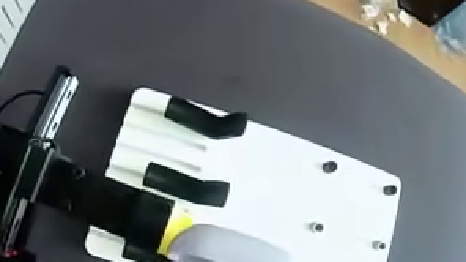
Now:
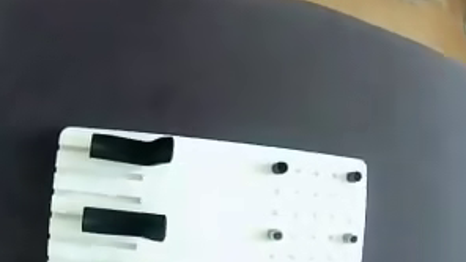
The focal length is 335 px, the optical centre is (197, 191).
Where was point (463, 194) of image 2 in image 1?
out of view
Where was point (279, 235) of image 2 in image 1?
[320, 228]
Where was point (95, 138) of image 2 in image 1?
[173, 100]
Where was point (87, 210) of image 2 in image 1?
[152, 165]
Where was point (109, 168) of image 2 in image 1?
[177, 132]
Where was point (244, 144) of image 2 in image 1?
[300, 139]
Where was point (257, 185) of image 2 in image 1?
[309, 177]
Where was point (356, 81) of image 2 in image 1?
[401, 107]
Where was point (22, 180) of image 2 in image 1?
[85, 128]
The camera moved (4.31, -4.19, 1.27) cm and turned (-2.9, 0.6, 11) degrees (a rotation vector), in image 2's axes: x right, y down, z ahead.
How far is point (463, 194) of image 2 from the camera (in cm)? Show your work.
In image 1: out of view, so can't triangulate
Depth by eye ≈ 33.3 cm
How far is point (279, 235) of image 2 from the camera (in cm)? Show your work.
In image 1: (320, 228)
Lens distortion: too large to triangulate
Depth by eye ≈ 28.9 cm
